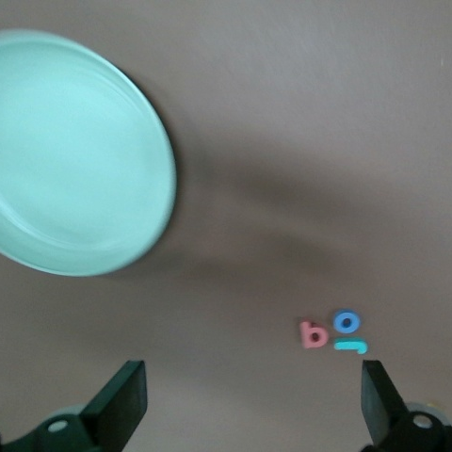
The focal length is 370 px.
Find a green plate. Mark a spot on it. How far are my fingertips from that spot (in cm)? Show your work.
Where the fingertips would meet: pixel (254, 368), depth ≈ 16.4 cm
Green plate: pixel (74, 176), depth ≈ 32.9 cm
Forward = object depth - fingertip depth = 32.9 - 16.4 = 16.5 cm
Right of the fingertips ≈ -17.4 cm
Down from the fingertips ≈ -11.1 cm
Total distance = sqrt(forward^2 + right^2 + down^2) = sqrt(16.5^2 + (-17.4)^2 + (-11.1)^2) = 26.4 cm
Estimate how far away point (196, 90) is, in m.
0.31
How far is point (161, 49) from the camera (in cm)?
29.8
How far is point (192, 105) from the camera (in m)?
0.31
